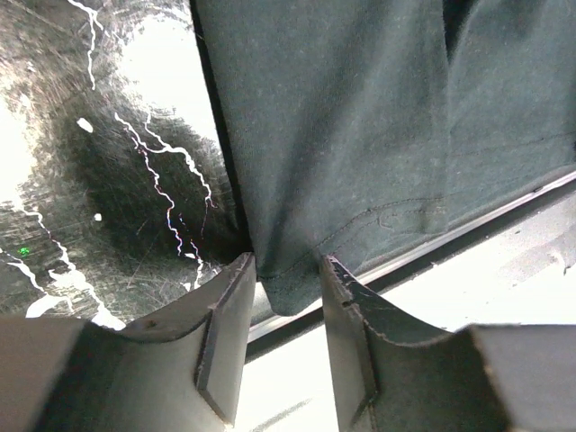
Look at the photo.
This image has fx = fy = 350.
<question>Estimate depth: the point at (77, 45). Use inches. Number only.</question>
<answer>3.8</answer>
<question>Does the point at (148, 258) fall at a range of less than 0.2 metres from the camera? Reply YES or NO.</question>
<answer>YES</answer>
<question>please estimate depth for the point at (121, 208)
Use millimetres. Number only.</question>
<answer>118</answer>
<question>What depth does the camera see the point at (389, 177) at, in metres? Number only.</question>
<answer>0.172</answer>
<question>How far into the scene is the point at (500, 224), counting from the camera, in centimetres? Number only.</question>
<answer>24.5</answer>
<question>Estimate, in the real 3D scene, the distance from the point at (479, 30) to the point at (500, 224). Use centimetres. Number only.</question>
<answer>13.6</answer>
